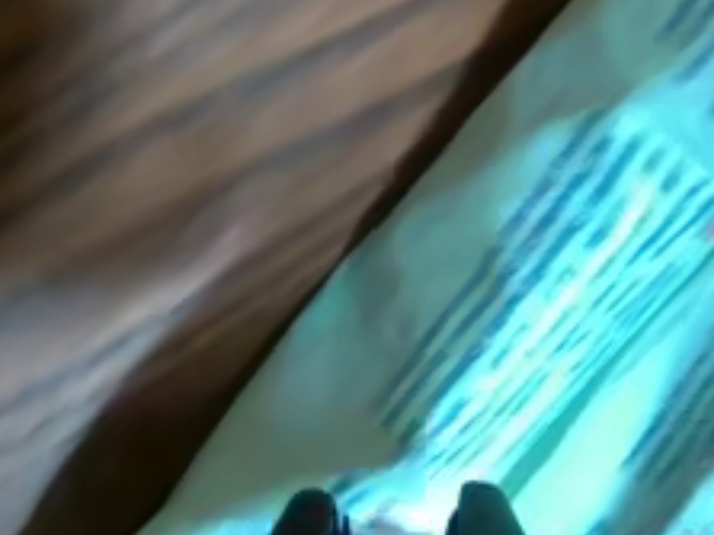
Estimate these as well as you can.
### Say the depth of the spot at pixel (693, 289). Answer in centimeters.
approx. 11.5 centimetres

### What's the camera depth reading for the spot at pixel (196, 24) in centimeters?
approx. 10.2 centimetres

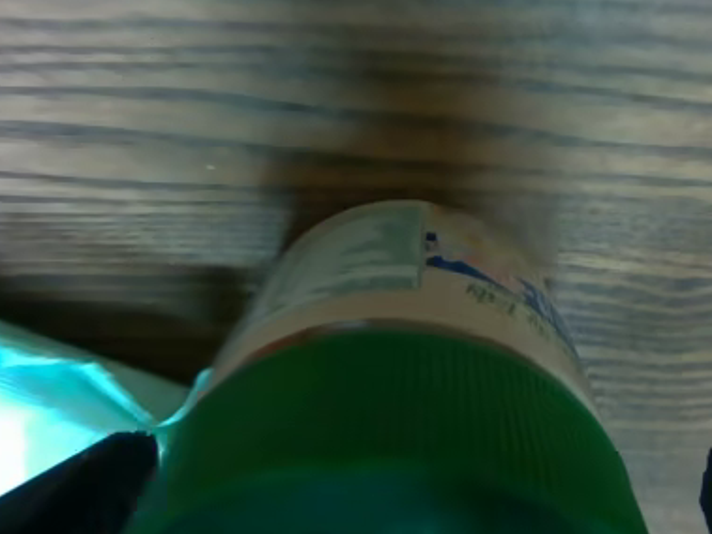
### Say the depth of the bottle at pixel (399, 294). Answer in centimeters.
approx. 8.2 centimetres

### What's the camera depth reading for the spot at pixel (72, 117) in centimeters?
approx. 13.3 centimetres

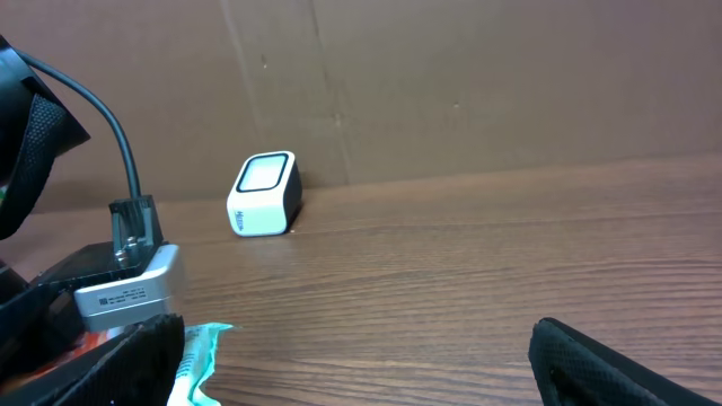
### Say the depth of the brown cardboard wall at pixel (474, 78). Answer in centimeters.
approx. 54.3 centimetres

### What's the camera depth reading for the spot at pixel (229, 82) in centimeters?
approx. 62.4 centimetres

